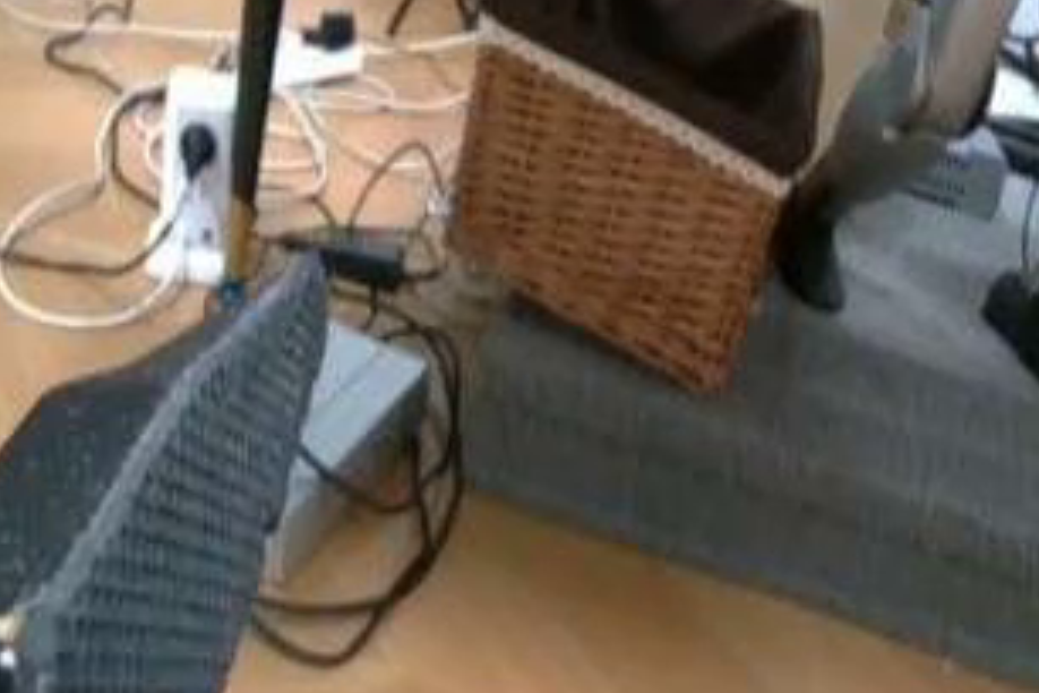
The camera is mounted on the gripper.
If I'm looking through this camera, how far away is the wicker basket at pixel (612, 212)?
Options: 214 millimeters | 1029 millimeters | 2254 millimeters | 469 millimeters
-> 1029 millimeters
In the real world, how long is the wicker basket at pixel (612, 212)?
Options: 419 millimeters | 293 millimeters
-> 293 millimeters
